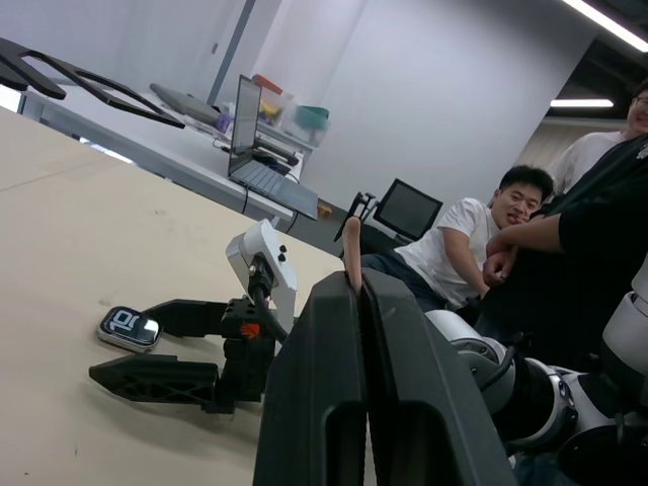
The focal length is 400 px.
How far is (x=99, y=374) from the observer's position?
232 mm

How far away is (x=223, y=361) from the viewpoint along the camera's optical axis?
0.987 feet

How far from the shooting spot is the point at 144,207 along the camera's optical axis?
0.495 meters

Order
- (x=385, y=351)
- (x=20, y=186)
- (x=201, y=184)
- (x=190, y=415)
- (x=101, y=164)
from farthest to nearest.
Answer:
(x=201, y=184), (x=101, y=164), (x=20, y=186), (x=190, y=415), (x=385, y=351)

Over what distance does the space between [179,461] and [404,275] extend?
116.2 cm

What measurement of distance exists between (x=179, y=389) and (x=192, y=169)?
709mm

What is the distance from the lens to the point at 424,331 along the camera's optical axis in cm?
6.9

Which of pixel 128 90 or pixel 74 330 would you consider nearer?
pixel 128 90

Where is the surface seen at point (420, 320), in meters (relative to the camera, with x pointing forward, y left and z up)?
(0.071, -0.017, -0.014)

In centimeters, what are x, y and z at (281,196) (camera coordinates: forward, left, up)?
(96.5, 10.2, 11.2)

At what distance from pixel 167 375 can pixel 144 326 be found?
5.9 centimetres

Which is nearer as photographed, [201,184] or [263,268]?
[263,268]

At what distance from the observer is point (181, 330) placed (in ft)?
0.990

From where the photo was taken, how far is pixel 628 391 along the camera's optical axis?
0.839ft

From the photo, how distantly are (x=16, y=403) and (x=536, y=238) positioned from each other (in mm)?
946

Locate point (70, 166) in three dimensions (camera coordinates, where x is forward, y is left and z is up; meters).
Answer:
(0.498, 0.320, 0.097)

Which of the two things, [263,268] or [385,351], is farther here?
[263,268]

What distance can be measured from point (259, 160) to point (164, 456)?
1065 millimetres

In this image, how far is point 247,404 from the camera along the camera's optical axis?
27.3cm

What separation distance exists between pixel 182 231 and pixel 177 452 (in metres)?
0.308

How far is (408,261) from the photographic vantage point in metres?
1.362

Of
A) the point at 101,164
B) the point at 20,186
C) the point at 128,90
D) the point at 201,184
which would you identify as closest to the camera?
the point at 128,90

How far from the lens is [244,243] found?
26.4 centimetres
